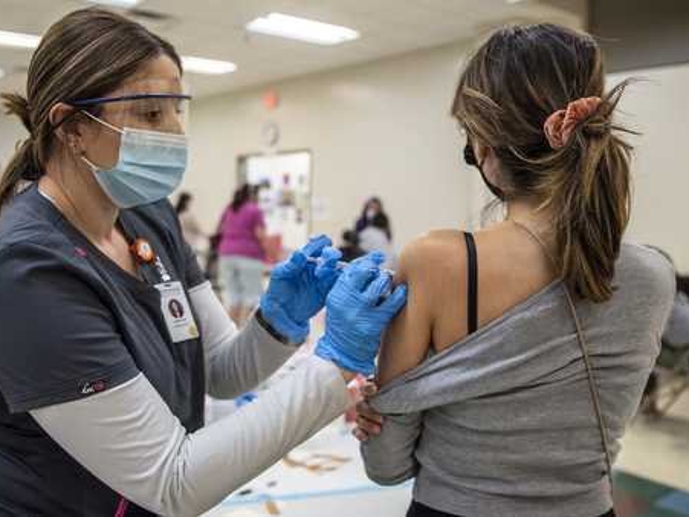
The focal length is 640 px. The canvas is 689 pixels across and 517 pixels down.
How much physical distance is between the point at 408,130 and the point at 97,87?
6065 mm

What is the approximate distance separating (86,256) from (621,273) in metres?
0.73

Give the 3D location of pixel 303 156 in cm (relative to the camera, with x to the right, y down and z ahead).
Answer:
(-53, -129, 806)

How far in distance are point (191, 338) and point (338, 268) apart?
0.91 ft

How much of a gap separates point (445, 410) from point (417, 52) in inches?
248

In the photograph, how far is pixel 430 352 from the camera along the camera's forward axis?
87 cm

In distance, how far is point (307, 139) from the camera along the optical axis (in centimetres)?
789

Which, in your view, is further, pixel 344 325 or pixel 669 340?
pixel 669 340

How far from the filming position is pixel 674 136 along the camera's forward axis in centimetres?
522

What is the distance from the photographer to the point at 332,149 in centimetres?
761

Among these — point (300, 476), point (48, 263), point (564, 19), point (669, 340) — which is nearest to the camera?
point (48, 263)

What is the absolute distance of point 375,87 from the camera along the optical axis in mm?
7102

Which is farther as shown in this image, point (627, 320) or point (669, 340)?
point (669, 340)

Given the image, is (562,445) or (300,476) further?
(300,476)

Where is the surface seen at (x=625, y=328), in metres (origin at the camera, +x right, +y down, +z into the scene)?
(0.36, 0.09, 0.85)

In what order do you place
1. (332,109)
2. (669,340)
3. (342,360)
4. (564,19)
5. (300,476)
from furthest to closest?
1. (332,109)
2. (564,19)
3. (669,340)
4. (300,476)
5. (342,360)

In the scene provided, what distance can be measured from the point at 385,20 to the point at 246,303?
279cm

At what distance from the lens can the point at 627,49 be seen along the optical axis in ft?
18.4

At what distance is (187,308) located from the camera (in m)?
1.09

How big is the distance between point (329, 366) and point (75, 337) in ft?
1.13

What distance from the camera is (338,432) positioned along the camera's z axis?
2033 mm

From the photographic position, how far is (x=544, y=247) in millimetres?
838

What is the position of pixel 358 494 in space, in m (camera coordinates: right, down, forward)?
(0.03, 0.58, 1.56)
